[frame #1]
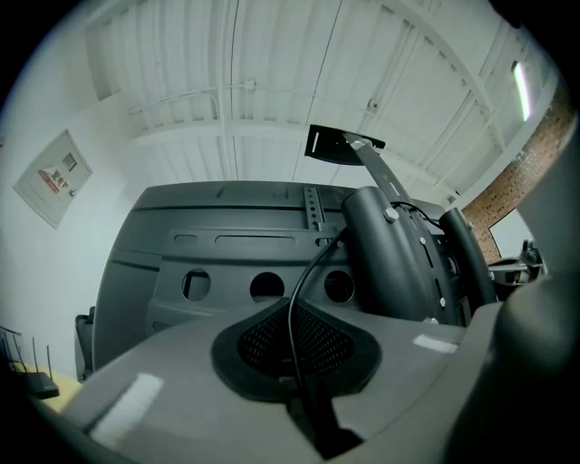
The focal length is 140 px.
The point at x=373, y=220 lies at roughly 10.5 centimetres from the camera.
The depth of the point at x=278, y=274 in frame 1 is 12.9 centimetres.
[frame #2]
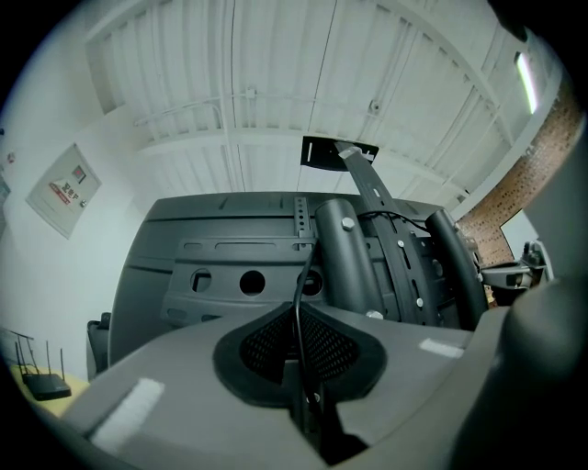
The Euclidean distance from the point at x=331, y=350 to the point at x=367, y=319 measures 3.0 centimetres.
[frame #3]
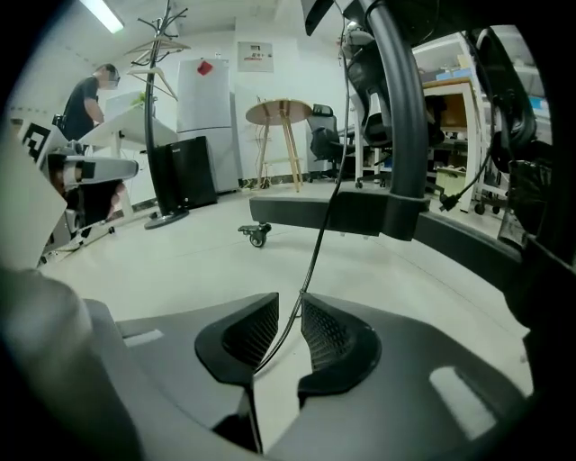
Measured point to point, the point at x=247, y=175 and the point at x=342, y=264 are 167.1 centimetres apart.
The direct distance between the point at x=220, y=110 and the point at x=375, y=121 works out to 132.7 centimetres.
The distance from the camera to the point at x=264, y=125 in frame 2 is 115.6 centimetres.
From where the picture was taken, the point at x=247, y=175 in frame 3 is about 159.8 centimetres away.
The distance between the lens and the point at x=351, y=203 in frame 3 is 17.8 centimetres.
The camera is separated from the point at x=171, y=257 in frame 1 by 11.4 centimetres.
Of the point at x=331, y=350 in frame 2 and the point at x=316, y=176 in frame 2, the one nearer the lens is the point at x=331, y=350 in frame 2.
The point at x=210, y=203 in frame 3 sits 91.8 centimetres from the camera.
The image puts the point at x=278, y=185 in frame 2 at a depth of 183.3 centimetres.
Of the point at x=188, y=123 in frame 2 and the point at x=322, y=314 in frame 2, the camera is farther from the point at x=188, y=123 in frame 2.
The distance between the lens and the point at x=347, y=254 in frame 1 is 13.4 centimetres.
